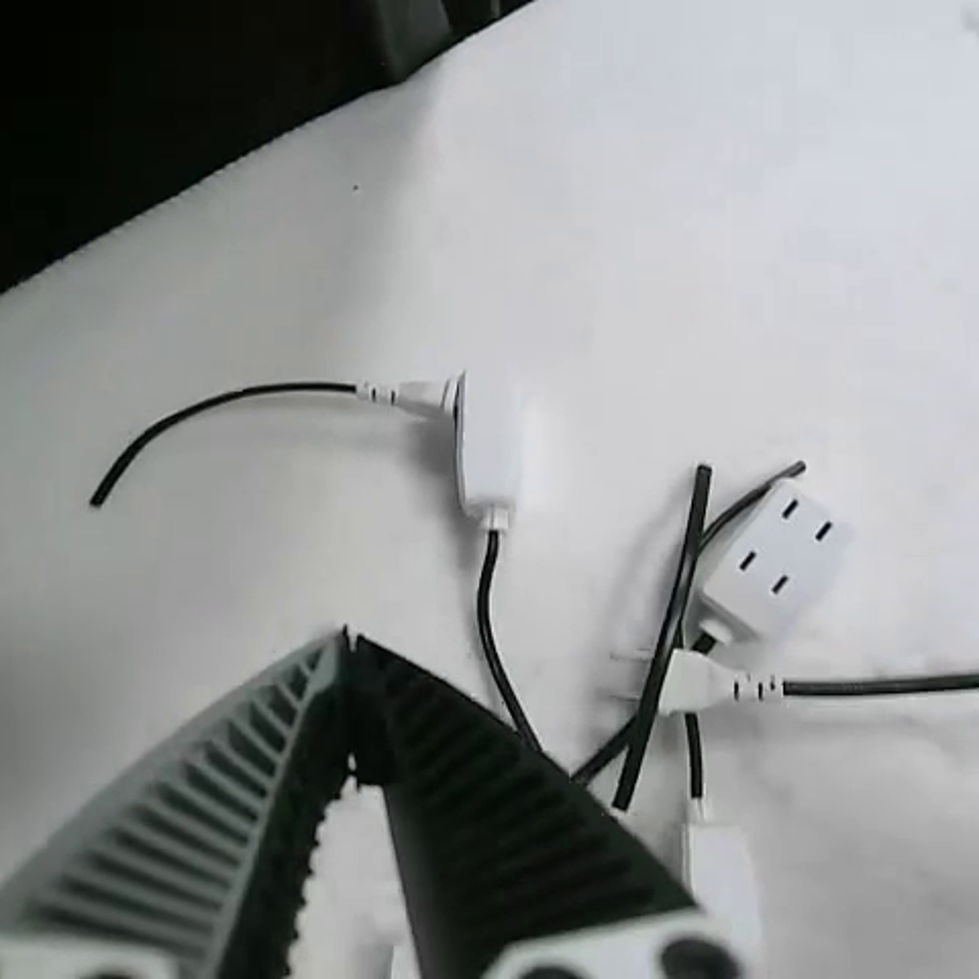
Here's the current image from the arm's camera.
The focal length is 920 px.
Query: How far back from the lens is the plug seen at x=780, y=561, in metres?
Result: 0.294 m
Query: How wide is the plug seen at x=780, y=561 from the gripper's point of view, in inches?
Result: 1.2 in
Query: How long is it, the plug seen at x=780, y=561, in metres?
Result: 0.053 m
